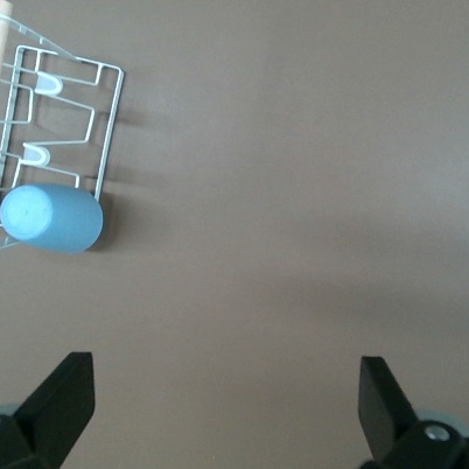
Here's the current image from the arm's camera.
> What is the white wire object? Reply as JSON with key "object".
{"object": "rack"}
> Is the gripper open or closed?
The gripper is open.
> teleop check: sideways distance from claw to the cup at (54, 219), in cm?
Left by 18.5 cm
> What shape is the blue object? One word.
Cylindrical
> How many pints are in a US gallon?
Eight pints
> Using the camera on my hand, how far up or down is the cup at (54, 219) from where I point, in cm?
Up by 2.9 cm
